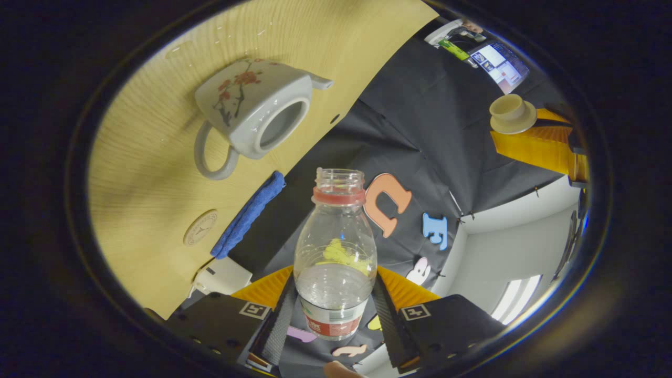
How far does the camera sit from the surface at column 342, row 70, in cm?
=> It's roughly 25 centimeters from the lens.
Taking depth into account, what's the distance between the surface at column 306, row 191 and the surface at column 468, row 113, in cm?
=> 113 centimeters or so.
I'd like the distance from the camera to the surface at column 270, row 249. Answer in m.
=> I'd estimate 0.62 meters.
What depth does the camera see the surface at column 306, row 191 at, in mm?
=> Somewhere near 700 millimeters.
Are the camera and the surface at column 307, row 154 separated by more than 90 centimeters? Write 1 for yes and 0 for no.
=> 0
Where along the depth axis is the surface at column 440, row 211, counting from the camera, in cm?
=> The surface at column 440, row 211 sits about 111 centimeters away.
